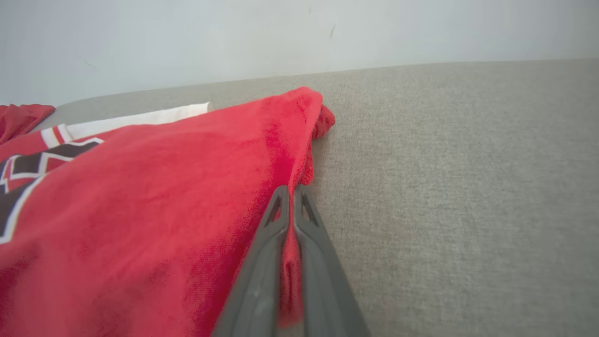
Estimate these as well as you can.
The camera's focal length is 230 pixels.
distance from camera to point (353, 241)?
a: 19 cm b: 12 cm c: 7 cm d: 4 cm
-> b
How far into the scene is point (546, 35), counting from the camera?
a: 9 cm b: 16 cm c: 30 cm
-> c
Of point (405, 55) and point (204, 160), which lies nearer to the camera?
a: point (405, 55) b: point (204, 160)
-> b
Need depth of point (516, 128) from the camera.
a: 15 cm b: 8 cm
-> a
